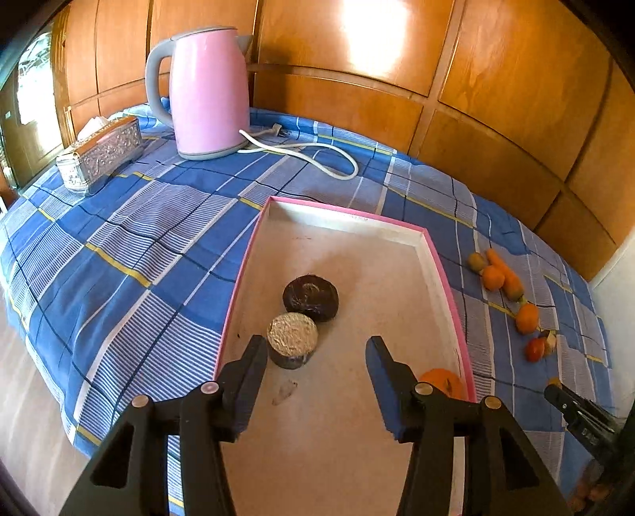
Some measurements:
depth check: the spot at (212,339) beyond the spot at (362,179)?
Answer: nope
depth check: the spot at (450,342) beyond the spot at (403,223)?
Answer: nope
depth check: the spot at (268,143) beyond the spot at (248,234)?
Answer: yep
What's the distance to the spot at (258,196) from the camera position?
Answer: about 29.6 cm
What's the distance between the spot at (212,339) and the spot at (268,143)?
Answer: about 37.9 cm
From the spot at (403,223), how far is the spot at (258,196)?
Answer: about 18.2 cm
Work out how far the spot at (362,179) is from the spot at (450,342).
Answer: about 27.9 cm
